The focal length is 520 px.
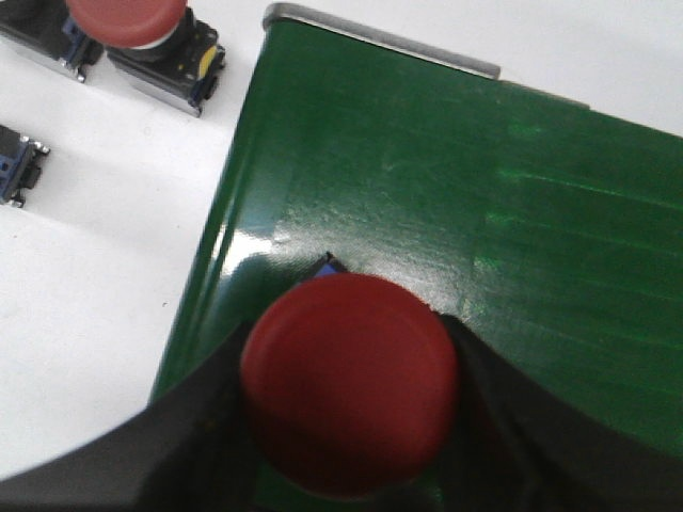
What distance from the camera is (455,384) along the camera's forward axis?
0.325 feet

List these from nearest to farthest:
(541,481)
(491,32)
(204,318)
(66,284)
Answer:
(541,481)
(204,318)
(66,284)
(491,32)

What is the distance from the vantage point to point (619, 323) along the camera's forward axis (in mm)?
170

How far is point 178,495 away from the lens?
0.222ft

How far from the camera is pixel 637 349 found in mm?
169

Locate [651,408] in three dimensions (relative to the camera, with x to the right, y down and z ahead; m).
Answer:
(0.098, 0.056, 0.168)

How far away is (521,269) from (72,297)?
0.185 meters

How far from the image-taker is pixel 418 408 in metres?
0.094

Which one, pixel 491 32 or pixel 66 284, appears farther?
pixel 491 32

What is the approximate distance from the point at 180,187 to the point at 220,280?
0.086 meters

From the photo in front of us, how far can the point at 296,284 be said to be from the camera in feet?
0.544

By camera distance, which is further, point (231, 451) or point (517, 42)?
point (517, 42)

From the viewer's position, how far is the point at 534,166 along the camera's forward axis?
0.569 ft

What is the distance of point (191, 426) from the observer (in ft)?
0.247

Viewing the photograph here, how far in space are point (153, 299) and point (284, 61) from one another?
121 mm

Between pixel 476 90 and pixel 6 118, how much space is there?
0.203 m

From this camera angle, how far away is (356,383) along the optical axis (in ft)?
0.310

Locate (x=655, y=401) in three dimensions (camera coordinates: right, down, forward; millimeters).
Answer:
(100, 54, 168)

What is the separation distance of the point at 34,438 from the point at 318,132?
178 millimetres

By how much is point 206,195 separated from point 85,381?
0.094 m

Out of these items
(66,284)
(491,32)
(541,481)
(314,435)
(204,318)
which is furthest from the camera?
(491,32)

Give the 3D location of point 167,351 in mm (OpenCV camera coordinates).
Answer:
(-55, 37, 164)

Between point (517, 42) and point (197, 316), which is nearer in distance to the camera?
point (197, 316)
